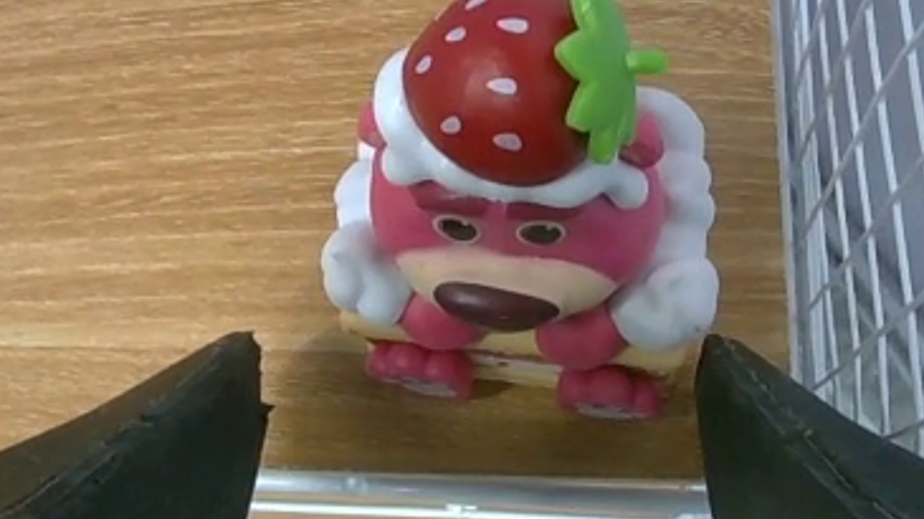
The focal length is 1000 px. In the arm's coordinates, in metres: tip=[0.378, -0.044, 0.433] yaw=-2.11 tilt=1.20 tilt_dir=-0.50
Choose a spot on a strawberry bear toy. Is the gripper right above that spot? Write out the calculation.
Strawberry bear toy: pixel (525, 203)
Where the gripper would land: (478, 361)
Offset right in the image ≈ 0.012 m
Offset up in the image ≈ 0.007 m
Image right, in the arm's axes = (cos(yaw), sin(yaw)) = (cos(-2.11), sin(-2.11)) = (-0.513, -0.858)
Image up, in the arm's axes = (-sin(yaw), cos(yaw)) = (0.858, -0.513)
Move = offset right * image right + offset up * image up = 0.012 * (-0.513, -0.858) + 0.007 * (0.858, -0.513) = (0.000, -0.014) m
Target = tip + move = (0.378, -0.044) + (0.000, -0.014) = (0.378, -0.058) m
Distance to move = sqrt(0.000^2 + (-0.014)^2) = 0.014 m
Lined up (within 0.02 m)? 0.014 < 0.02, so yes
